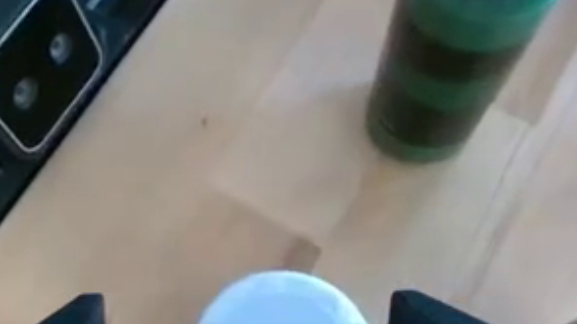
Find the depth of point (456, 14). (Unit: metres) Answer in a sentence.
The range from the camera to point (456, 14) is 0.145 m.
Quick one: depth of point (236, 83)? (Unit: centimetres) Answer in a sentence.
In this image, the depth of point (236, 83) is roughly 22.0 cm.
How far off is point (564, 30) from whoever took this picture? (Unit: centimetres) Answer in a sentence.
From the viewpoint of this photo, point (564, 30) is 23.1 cm away.
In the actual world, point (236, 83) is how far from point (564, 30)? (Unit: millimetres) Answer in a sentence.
Between point (236, 83) and point (564, 30), the distance is 111 mm.
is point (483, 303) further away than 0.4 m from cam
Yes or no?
No
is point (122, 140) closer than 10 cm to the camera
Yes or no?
No
